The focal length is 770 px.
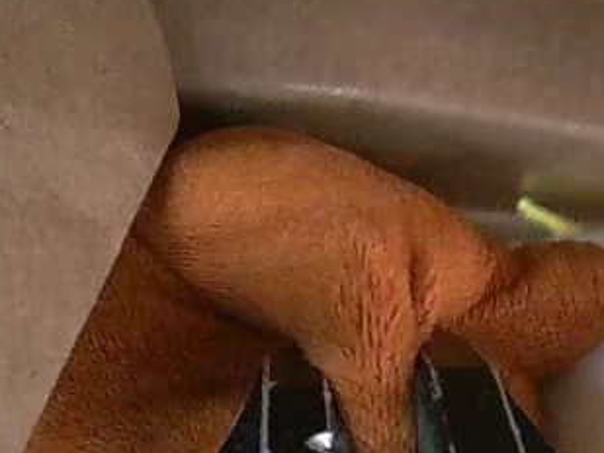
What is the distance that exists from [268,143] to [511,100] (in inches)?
1.55

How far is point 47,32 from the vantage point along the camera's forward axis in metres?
0.078

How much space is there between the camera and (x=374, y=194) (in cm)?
9.5

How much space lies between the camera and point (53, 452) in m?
0.090

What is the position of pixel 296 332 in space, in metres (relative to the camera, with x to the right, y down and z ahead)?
(-0.001, 0.012, 0.089)

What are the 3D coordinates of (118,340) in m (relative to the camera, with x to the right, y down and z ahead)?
(-0.022, 0.014, 0.091)

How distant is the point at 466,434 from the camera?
0.242 feet

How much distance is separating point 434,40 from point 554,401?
53mm

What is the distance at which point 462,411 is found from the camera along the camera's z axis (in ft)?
0.253

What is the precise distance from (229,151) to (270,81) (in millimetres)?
18

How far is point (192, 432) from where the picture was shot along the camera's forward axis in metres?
0.091

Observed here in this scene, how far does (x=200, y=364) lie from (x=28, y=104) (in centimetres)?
3.6

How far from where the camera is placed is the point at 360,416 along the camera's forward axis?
0.273ft

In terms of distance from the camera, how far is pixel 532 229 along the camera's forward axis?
0.413 ft

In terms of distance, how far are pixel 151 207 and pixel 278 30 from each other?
0.032 metres

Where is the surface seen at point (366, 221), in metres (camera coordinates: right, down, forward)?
(0.007, 0.000, 0.090)

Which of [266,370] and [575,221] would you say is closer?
[266,370]

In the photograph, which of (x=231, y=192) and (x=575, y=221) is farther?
(x=575, y=221)

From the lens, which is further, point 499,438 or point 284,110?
point 284,110

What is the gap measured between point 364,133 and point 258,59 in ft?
0.060

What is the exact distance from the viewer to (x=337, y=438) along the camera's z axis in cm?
7.5
